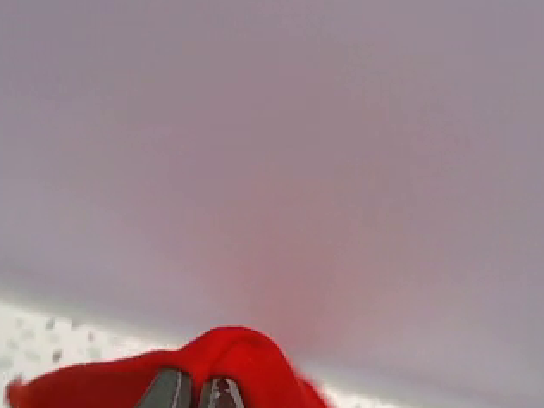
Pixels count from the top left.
### How far apart, point to point, are point (107, 348) and point (352, 162)? Report lengths in centimeters. Leave out the unit.
30.4

### point (107, 348) further than 40 cm from cam
yep

### For the log: distance between point (186, 224) and point (537, 100)? Report lengths in centimeters. Leave out the unit.
33.1

### Point (412, 61) or point (441, 284): which one is nearer the camera?
point (412, 61)

### Depth estimate for point (537, 100), please. Report lengths in centimeters. Leave out the unit.
59.1

### camera to point (186, 224) distance pls
Report lengths in centimeters. Leave out the unit.
64.9

